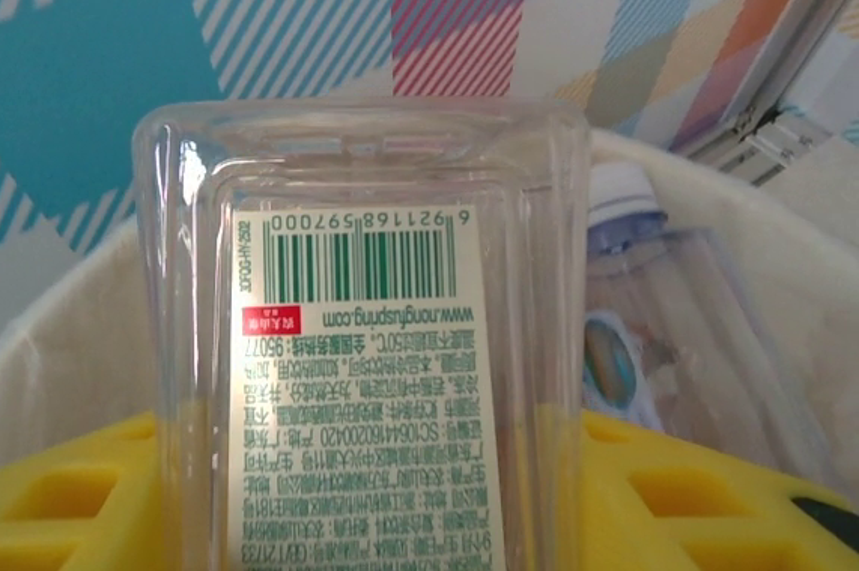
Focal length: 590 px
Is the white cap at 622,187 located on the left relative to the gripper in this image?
No.
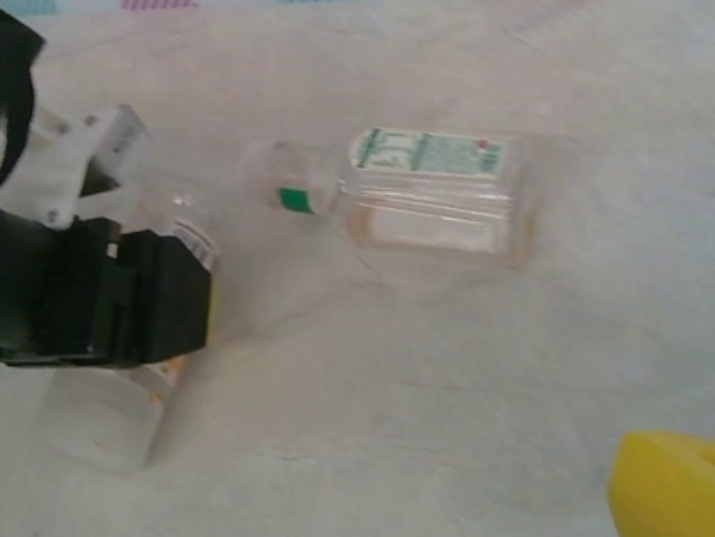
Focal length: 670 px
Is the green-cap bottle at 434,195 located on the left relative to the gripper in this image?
No.
